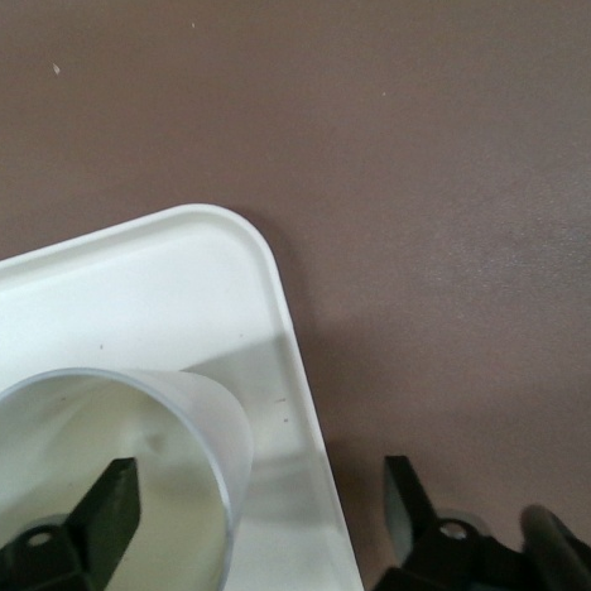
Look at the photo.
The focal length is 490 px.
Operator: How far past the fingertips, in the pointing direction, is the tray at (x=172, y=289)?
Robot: Looks like 4.7cm.
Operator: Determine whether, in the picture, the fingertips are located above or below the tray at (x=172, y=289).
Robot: In the picture, the fingertips are below the tray at (x=172, y=289).
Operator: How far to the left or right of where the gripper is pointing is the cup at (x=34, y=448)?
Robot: 7.1cm left.
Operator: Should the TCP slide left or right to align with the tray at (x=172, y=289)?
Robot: Pretty sure it's left.
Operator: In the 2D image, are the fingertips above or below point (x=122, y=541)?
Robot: The fingertips appear above point (x=122, y=541) in the 2D image.
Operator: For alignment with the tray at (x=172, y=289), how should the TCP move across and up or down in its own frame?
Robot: Move the gripper 3.9cm left and 5.6cm up.
